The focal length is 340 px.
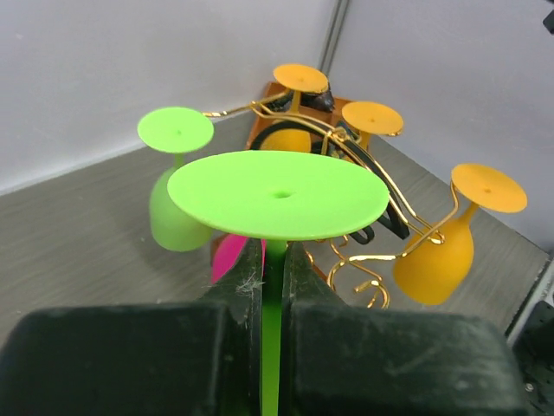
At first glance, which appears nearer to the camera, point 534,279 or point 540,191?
point 534,279

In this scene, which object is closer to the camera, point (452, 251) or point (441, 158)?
point (452, 251)

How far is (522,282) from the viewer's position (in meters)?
0.631

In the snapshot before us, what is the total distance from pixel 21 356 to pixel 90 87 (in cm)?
66.5

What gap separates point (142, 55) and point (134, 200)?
26.3 cm

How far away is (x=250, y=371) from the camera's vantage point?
0.190 feet

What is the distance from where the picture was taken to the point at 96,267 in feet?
1.664

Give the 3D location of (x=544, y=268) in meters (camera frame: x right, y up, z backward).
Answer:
(0.532, -0.116, -0.665)

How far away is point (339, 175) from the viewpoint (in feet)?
0.424

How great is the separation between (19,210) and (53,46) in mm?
266

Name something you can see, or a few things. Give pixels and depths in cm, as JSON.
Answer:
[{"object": "stem", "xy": [272, 295], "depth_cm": 12.1}]

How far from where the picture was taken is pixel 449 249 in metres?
0.385

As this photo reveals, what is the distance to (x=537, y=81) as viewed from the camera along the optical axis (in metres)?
0.647

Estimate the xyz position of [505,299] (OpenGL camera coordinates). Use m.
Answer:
(0.407, -0.160, -0.597)

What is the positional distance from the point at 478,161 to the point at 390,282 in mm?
415

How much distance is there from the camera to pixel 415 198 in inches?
29.13

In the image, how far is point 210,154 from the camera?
722 millimetres

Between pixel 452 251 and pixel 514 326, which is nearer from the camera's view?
pixel 452 251
